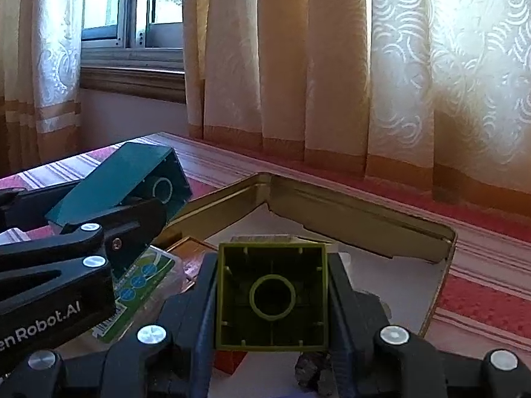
Toward the square green building brick seen at (272, 287), the red block seen at (226, 361) must move in the image in this vertical direction: up.
toward the red block seen at (226, 361), the camera-relative depth direction for the square green building brick seen at (272, 287): farther
